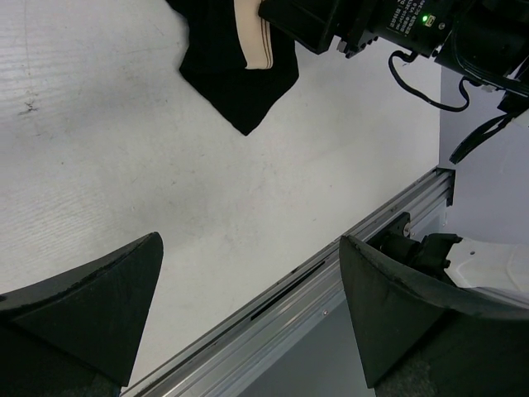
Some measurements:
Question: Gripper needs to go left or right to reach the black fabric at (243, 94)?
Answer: Left

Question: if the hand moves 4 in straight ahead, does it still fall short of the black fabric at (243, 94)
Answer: Yes

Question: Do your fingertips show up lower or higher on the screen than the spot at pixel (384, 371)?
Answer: Higher

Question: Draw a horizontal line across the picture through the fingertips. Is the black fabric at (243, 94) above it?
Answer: Yes

